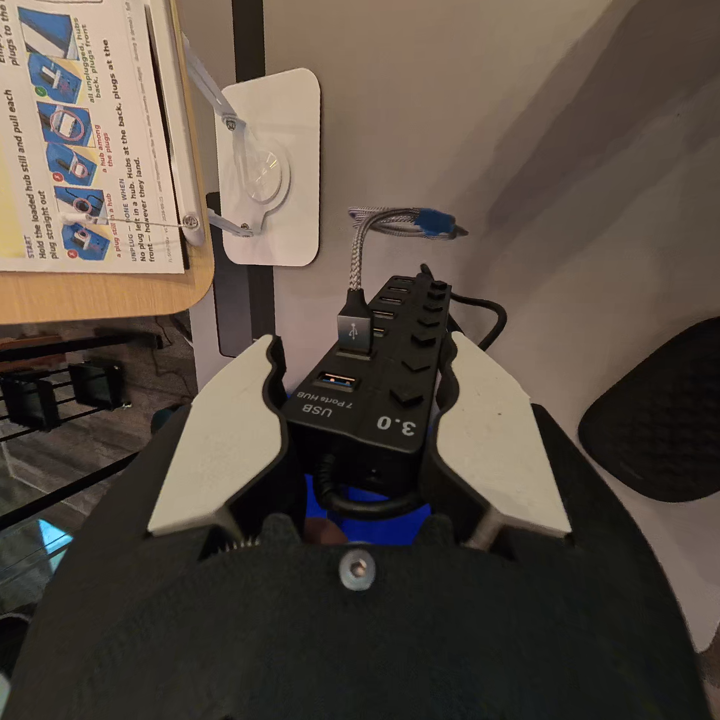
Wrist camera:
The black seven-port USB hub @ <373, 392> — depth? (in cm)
I'd estimate 10.1cm.
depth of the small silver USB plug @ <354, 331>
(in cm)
Depth: 11.8cm.
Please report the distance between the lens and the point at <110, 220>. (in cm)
About 25.1cm from the camera.
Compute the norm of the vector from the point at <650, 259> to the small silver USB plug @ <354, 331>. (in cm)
Looks like 33.2cm.
